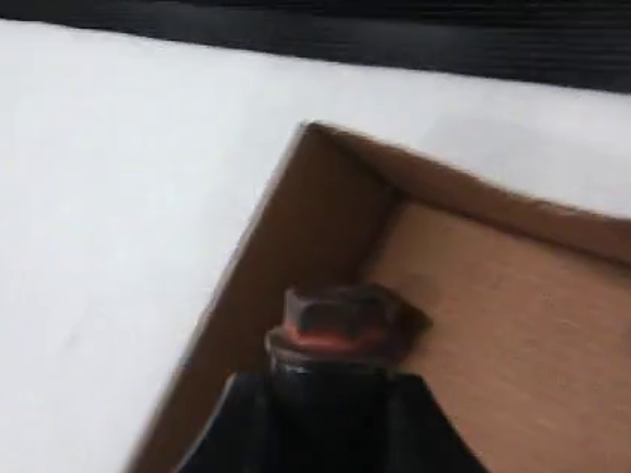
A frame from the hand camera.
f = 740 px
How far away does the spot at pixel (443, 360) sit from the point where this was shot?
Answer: Around 0.217 m.
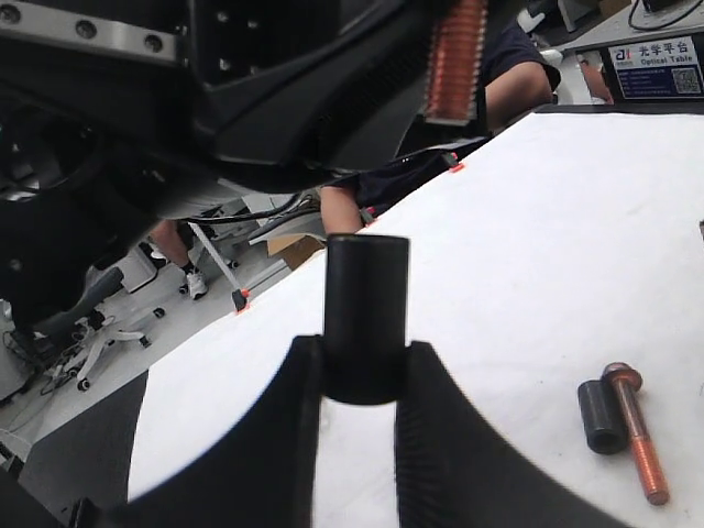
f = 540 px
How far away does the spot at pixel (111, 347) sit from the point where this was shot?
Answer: Around 3.827 m.
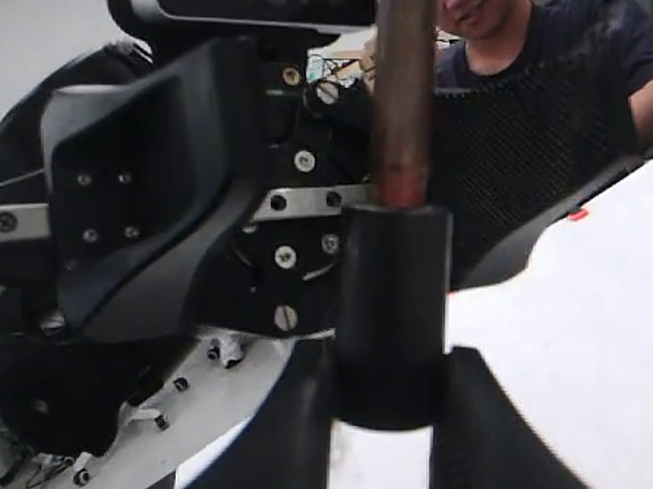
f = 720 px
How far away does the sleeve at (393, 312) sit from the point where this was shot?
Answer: Around 0.113 m.
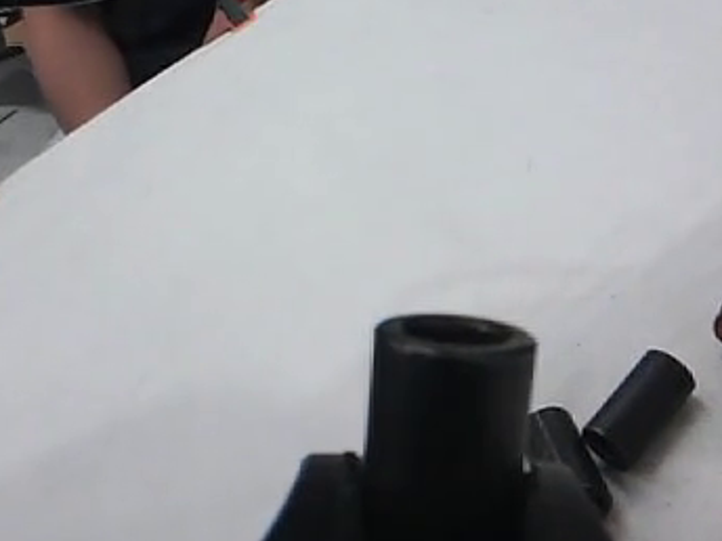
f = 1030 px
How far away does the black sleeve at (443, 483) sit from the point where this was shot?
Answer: Around 0.110 m.
